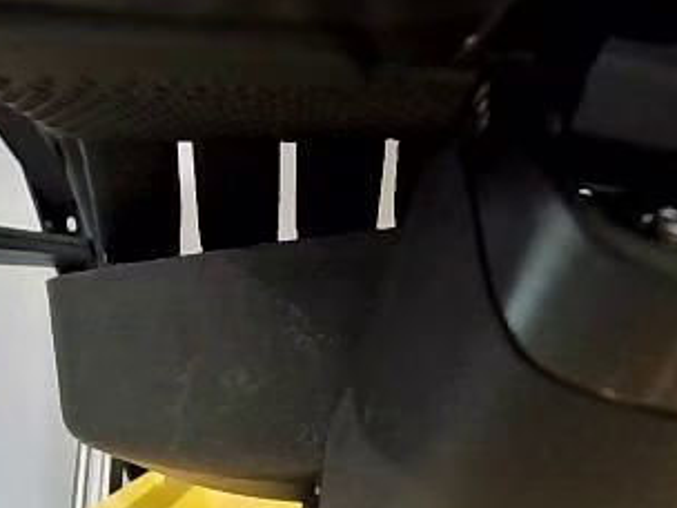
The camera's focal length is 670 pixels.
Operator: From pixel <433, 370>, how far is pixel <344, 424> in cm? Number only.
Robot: 2
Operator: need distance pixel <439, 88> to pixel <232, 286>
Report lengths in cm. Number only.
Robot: 4
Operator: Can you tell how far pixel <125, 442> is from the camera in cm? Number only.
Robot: 10
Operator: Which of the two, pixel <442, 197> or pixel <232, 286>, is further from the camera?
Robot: pixel <232, 286>
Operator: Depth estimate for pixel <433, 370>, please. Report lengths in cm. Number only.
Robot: 6
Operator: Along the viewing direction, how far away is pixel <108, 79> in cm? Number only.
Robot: 6
